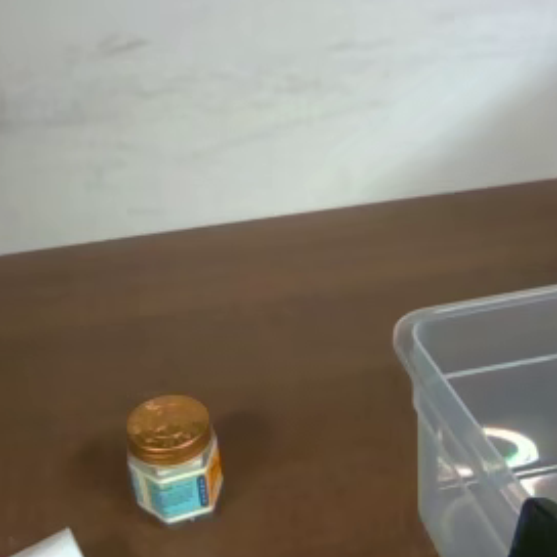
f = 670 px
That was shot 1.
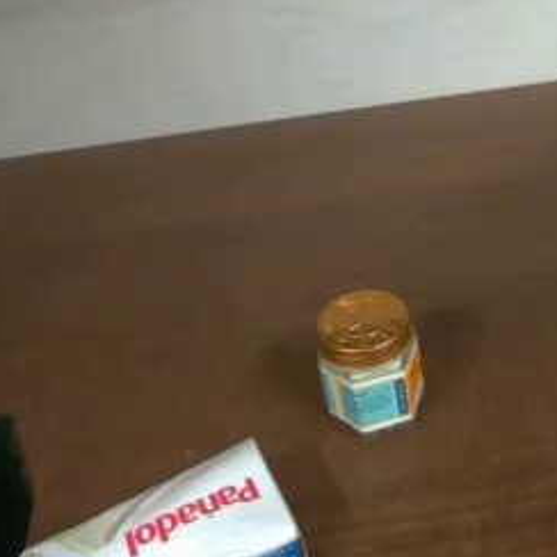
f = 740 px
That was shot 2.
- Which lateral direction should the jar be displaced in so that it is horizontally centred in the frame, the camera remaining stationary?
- Left
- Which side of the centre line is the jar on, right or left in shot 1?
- Left
